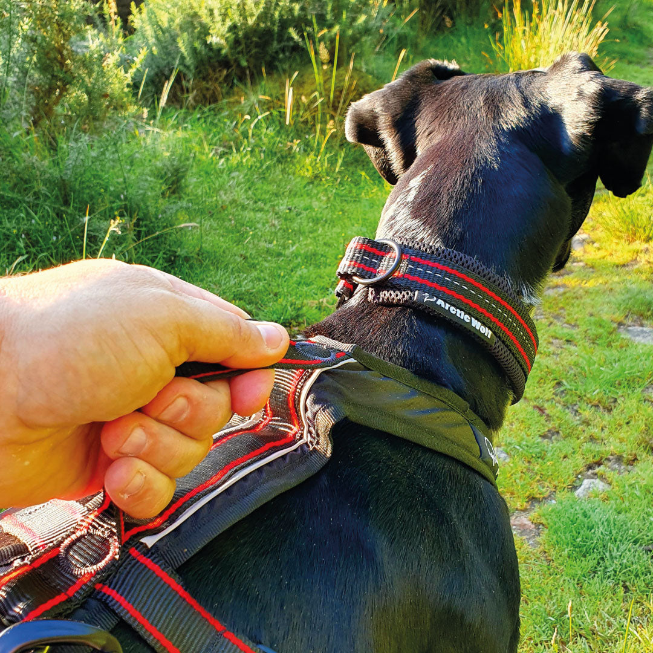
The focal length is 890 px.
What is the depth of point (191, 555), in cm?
47.0
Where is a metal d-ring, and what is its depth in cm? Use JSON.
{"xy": [388, 271], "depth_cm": 60.9}
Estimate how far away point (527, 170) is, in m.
0.678
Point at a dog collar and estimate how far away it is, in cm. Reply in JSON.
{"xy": [445, 295], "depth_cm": 60.3}
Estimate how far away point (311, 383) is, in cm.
54.2
